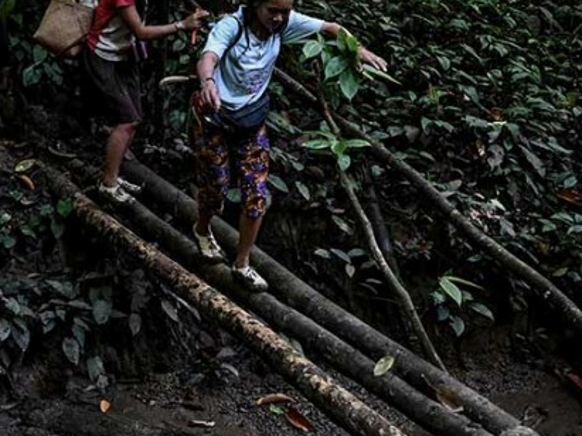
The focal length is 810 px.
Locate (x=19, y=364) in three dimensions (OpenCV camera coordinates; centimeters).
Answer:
(-185, 99, 551)

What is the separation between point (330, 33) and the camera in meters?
4.96

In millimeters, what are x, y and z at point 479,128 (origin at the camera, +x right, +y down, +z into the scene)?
(1733, -833, 7460)

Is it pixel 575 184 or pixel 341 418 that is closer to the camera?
pixel 341 418

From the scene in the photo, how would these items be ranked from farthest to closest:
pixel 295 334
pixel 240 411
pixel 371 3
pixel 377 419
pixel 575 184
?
pixel 371 3 → pixel 575 184 → pixel 240 411 → pixel 295 334 → pixel 377 419

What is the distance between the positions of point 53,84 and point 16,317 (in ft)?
7.81

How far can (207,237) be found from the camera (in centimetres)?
548

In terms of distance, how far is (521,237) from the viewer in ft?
22.3

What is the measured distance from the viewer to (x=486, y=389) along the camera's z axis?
6497 millimetres

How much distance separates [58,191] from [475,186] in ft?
11.8

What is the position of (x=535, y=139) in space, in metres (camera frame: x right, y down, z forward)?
(2.31, -0.75, 7.68)

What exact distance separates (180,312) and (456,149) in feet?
10.0

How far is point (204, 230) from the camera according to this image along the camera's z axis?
545 centimetres

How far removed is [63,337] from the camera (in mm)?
5651

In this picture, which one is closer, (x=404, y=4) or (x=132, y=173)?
(x=132, y=173)

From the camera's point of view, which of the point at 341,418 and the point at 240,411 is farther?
the point at 240,411

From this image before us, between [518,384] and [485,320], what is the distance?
0.55 metres

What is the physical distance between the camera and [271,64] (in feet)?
16.0

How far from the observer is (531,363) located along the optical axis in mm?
6709

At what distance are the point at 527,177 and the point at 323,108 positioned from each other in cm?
267

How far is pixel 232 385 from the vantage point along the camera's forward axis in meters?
6.10

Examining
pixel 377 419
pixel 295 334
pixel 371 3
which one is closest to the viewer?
pixel 377 419

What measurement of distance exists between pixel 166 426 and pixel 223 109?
7.16ft
